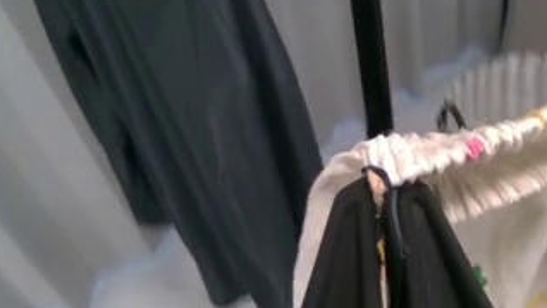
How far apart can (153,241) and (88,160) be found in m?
0.301

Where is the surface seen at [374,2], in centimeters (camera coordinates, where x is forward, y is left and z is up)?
(74.1, -13.3, 19.6)

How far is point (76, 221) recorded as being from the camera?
1360mm

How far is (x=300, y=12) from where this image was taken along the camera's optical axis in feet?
4.776

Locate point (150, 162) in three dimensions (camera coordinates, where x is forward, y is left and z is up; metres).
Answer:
(0.696, 0.146, -0.012)

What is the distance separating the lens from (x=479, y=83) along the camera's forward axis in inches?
41.93

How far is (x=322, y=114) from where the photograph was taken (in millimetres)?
1655

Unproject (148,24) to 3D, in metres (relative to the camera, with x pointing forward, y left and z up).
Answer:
(0.562, 0.117, 0.122)

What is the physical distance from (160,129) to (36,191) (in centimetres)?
73.2

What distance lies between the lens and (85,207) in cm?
135.2

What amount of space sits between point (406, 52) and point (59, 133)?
1012 mm

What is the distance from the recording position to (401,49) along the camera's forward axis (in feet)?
5.570

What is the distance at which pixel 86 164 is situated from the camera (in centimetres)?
128.2

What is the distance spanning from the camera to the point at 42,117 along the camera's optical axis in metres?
1.203

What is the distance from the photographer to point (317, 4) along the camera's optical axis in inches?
58.20

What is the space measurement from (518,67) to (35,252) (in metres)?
1.107
